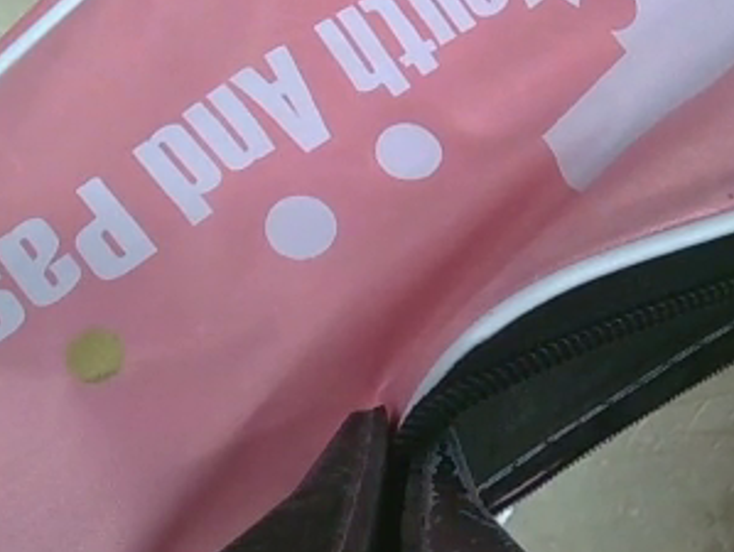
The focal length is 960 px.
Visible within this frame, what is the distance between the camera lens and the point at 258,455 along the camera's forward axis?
0.181 m

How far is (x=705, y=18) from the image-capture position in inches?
7.53

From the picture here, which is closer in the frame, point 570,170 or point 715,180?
point 715,180

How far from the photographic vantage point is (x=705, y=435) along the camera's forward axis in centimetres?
24.1

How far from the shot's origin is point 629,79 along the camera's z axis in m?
0.190

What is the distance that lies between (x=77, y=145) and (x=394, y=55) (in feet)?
0.212

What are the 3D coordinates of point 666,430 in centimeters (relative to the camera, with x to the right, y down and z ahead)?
(7.7, 4.0, 24.0)

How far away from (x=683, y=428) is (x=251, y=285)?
0.122m

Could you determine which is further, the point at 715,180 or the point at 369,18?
the point at 369,18

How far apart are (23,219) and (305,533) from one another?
0.378 ft

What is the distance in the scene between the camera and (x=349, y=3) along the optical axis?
196 millimetres

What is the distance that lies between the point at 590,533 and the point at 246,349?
111mm

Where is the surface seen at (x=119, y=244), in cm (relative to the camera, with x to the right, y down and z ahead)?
(-4.7, -0.6, 18.9)

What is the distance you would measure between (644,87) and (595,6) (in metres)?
0.021

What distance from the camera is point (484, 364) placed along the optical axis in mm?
135

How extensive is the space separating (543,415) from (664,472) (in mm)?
89

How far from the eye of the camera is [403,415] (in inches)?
5.28

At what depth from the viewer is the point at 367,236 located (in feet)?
0.617

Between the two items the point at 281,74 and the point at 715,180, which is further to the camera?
the point at 281,74

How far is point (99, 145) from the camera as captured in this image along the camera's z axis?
19.1 centimetres

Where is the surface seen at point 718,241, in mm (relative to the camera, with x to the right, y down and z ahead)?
(55, -5, 146)
